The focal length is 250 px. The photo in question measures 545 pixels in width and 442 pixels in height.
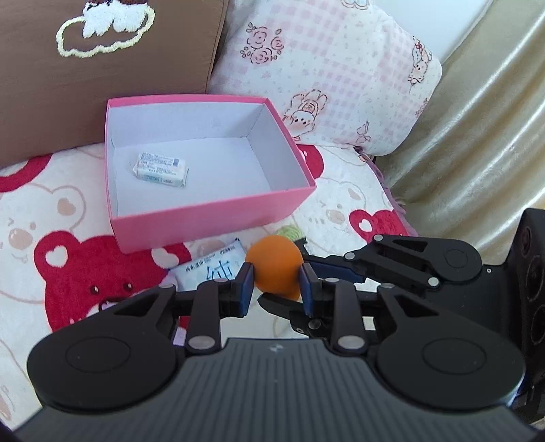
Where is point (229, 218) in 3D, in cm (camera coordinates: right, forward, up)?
(-6.2, 34.5, -1.3)

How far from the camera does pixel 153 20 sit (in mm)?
252

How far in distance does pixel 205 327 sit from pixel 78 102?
15.61 inches

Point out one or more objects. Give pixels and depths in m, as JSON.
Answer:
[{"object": "pink box", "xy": [218, 218], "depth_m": 0.331}]

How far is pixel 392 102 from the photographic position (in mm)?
580

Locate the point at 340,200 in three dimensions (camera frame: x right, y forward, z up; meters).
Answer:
(0.145, 0.547, 0.019)

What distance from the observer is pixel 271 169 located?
0.47m

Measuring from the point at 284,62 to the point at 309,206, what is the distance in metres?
0.28

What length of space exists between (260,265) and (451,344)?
0.396 feet

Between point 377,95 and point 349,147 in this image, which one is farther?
point 349,147

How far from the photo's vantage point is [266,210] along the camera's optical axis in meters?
0.38

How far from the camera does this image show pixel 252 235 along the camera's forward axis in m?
0.42

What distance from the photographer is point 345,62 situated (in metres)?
0.45

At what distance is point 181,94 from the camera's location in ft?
1.22

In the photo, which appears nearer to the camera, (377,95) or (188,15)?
(188,15)

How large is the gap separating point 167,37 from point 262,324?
0.45 meters

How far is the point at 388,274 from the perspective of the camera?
0.500 ft

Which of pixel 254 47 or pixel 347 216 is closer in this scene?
pixel 254 47
